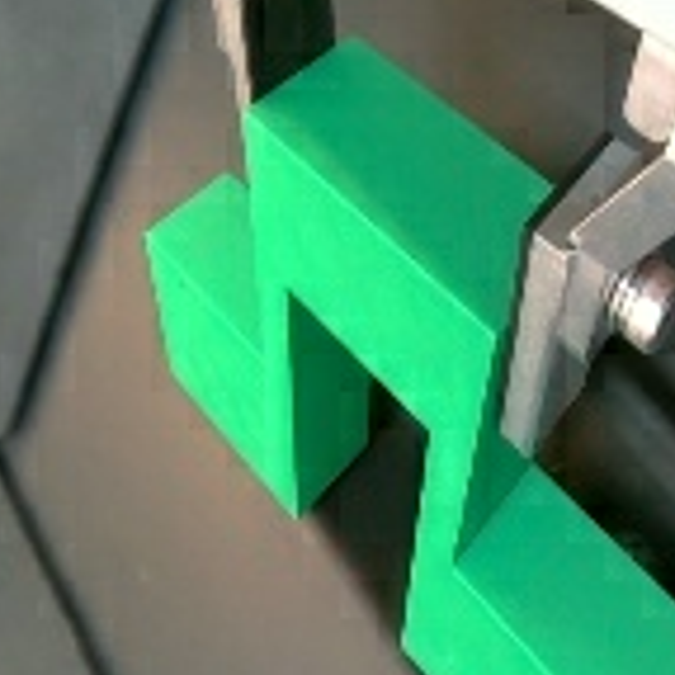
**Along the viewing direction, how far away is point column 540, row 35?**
22.4 cm

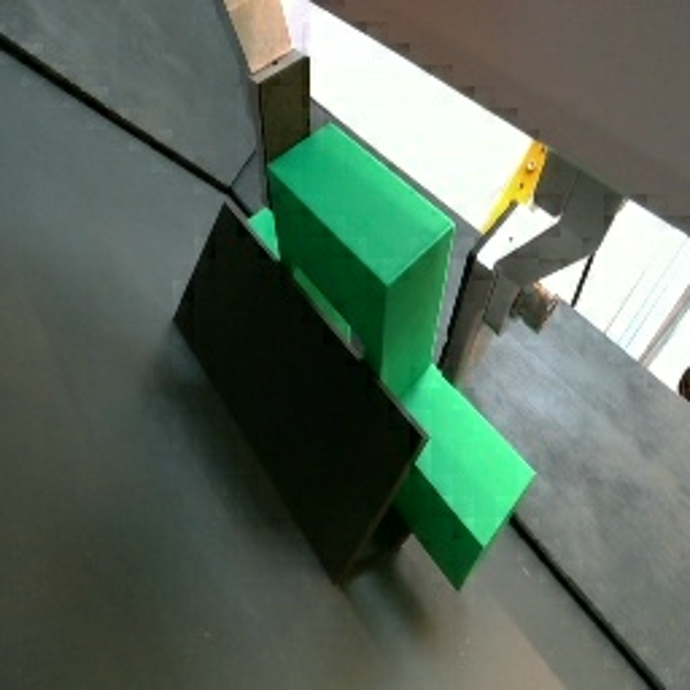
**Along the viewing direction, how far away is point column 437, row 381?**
17.5 cm

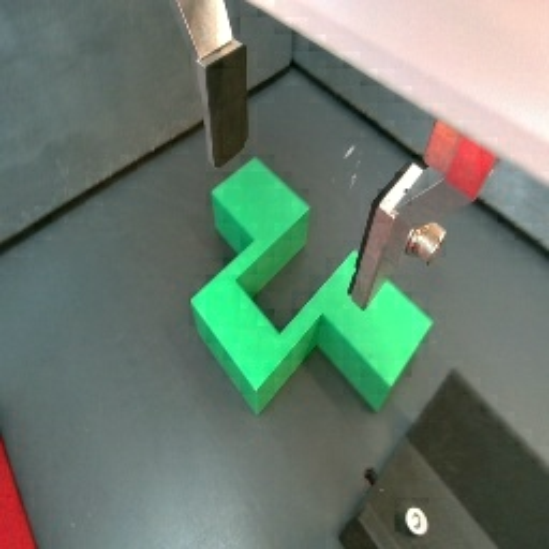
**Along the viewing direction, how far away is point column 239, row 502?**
18.4 cm

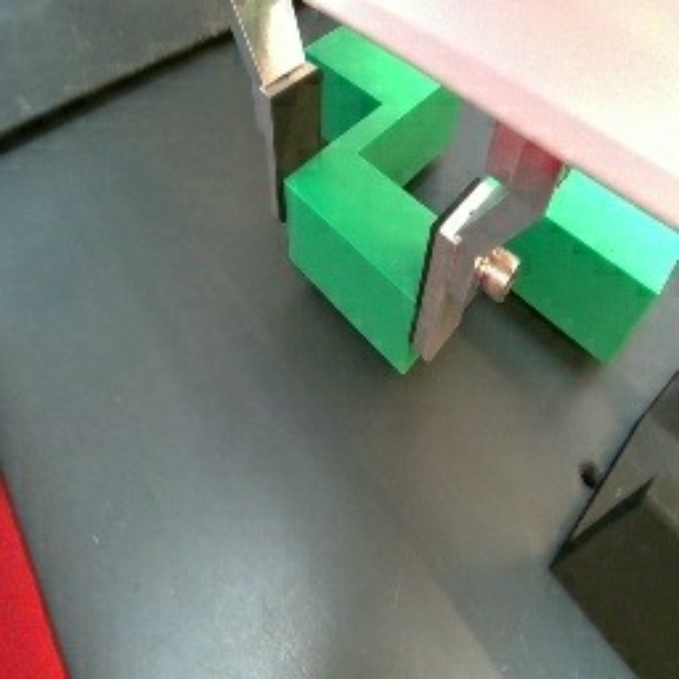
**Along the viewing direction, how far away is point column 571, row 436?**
14.7 cm

